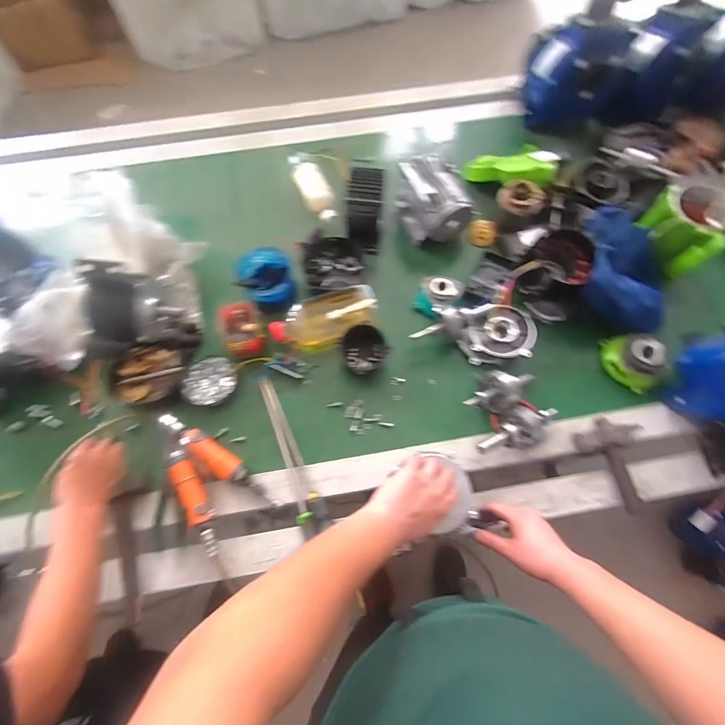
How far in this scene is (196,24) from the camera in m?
2.107

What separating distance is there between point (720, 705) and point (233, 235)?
44.15 inches

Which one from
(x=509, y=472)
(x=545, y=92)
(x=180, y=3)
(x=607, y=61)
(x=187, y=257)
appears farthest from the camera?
(x=180, y=3)

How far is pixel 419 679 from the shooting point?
313mm

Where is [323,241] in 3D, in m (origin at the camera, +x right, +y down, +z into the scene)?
(-0.090, -0.276, 0.850)

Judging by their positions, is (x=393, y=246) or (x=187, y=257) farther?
(x=393, y=246)

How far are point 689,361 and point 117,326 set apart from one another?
3.441 feet

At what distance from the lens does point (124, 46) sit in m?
2.048

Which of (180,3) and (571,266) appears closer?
(571,266)

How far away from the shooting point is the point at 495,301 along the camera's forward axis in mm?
763

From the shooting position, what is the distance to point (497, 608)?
413mm

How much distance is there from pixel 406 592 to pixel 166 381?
1.006 m

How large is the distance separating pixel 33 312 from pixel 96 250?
0.183m

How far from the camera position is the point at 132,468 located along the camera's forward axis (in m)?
0.729

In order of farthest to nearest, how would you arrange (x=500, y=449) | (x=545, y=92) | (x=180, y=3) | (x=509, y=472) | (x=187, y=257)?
1. (x=180, y=3)
2. (x=509, y=472)
3. (x=545, y=92)
4. (x=187, y=257)
5. (x=500, y=449)

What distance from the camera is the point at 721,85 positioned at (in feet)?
3.124

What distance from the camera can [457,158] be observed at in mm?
1165

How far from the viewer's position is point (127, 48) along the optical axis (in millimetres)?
2058

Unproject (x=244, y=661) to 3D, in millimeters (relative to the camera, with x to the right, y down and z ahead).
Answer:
(-86, 218, 270)

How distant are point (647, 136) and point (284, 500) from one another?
1.242 metres

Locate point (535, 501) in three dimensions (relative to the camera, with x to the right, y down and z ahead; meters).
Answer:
(0.324, 0.260, 0.696)

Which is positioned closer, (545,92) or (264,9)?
(545,92)

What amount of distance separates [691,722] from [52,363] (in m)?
1.027
